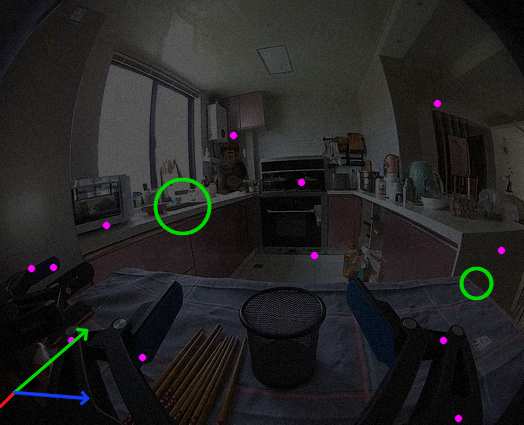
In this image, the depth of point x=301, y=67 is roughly 177 cm.
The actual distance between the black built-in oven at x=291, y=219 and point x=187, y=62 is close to 223 cm.
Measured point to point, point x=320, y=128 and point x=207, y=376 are 305 cm apart.
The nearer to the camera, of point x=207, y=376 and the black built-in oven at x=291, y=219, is point x=207, y=376.
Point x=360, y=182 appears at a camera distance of 202 cm.
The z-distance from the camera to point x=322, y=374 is 19 cm.
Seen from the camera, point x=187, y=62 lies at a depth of 144 cm.
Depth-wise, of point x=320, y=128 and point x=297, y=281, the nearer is point x=297, y=281.
